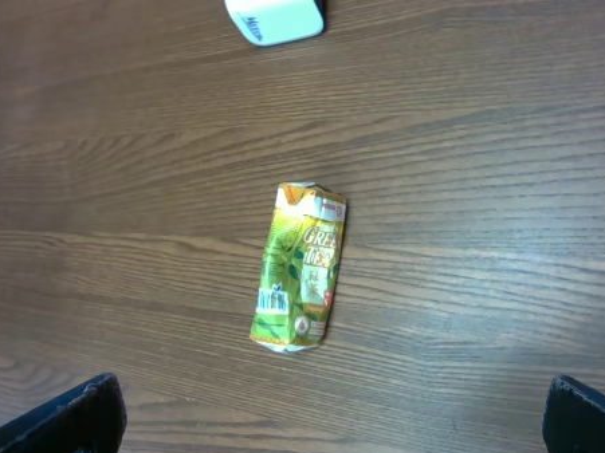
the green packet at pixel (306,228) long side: 13 centimeters
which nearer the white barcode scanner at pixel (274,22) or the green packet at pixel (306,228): the green packet
